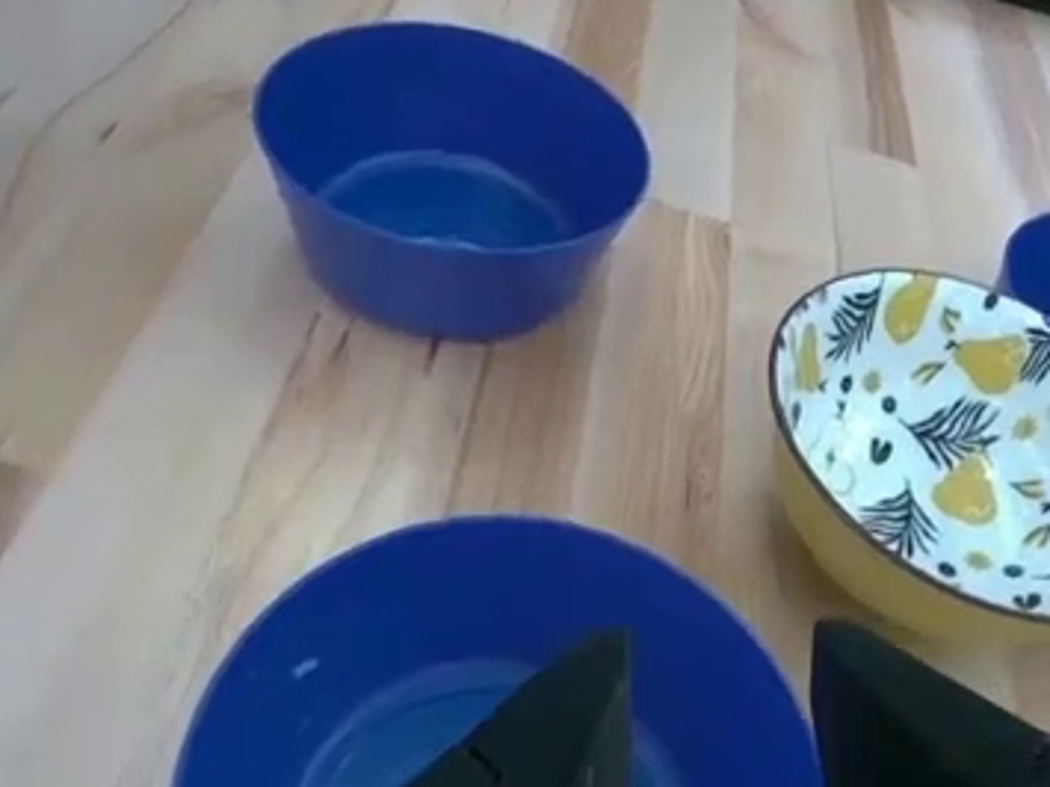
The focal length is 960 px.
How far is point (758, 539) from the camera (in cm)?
28.8
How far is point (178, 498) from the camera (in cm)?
25.0
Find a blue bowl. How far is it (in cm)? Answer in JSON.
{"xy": [454, 152], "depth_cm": 35.4}
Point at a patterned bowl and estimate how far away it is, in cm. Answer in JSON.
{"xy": [980, 468], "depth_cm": 30.5}
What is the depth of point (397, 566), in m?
0.211
